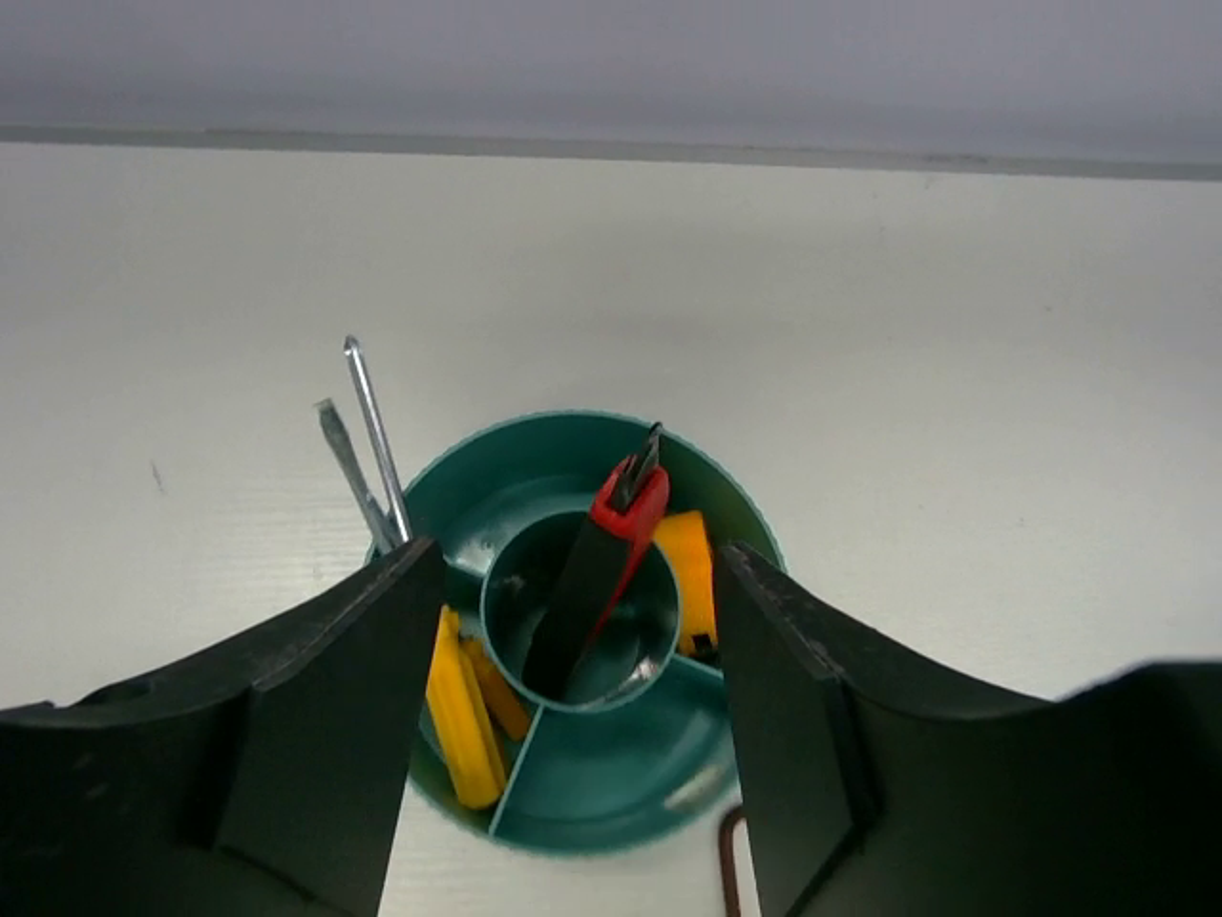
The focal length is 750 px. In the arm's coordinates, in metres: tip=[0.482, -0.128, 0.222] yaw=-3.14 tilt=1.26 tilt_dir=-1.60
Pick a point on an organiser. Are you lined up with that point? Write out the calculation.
Organiser: at (615, 763)
Going straight down, the gripper lands at: (554, 629)
Gap right in the picture ≈ 0.029 m
Gap up in the picture ≈ -0.038 m
Picture right, in the arm's axes = (cos(yaw), sin(yaw)) = (cos(-3.14), sin(-3.14)) = (-1.000, -0.002)
Picture up, in the arm's axes = (-sin(yaw), cos(yaw)) = (0.002, -1.000)
Move = gap right * picture right + gap up * picture up = 0.029 * (-1.000, -0.002) + (-0.038) * (0.002, -1.000) = (-0.029, 0.038) m
Goal = tip + move = (0.482, -0.128) + (-0.029, 0.038) = (0.453, -0.090) m
Distance to move = sqrt((-0.029)^2 + 0.038^2) = 0.048 m
Lined up (within 0.02 m)? 0.048 >= 0.02, so no
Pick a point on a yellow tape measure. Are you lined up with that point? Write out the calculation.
Yellow tape measure: at (688, 574)
Going straight down, the gripper lands at: (554, 629)
Gap right in the picture ≈ 0.049 m
Gap up in the picture ≈ 0.026 m
Picture right, in the arm's axes = (cos(yaw), sin(yaw)) = (cos(-3.14), sin(-3.14)) = (-1.000, -0.002)
Picture up, in the arm's axes = (-sin(yaw), cos(yaw)) = (0.002, -1.000)
Move = gap right * picture right + gap up * picture up = 0.049 * (-1.000, -0.002) + 0.026 * (0.002, -1.000) = (-0.049, -0.026) m
Goal = tip + move = (0.482, -0.128) + (-0.049, -0.026) = (0.433, -0.154) m
Distance to move = sqrt((-0.049)^2 + (-0.026)^2) = 0.055 m
Lined up (within 0.02 m)? 0.055 >= 0.02, so no
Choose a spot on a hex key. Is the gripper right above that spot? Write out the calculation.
Hex key: at (728, 864)
Going straight down, the gripper lands at: (554, 629)
Gap right in the picture ≈ 0.082 m
Gap up in the picture ≈ -0.079 m
Picture right, in the arm's axes = (cos(yaw), sin(yaw)) = (cos(-3.14), sin(-3.14)) = (-1.000, -0.002)
Picture up, in the arm's axes = (-sin(yaw), cos(yaw)) = (0.002, -1.000)
Move = gap right * picture right + gap up * picture up = 0.082 * (-1.000, -0.002) + (-0.079) * (0.002, -1.000) = (-0.082, 0.079) m
Goal = tip + move = (0.482, -0.128) + (-0.082, 0.079) = (0.400, -0.049) m
Distance to move = sqrt((-0.082)^2 + 0.079^2) = 0.114 m
Lined up (within 0.02 m)? 0.114 >= 0.02, so no
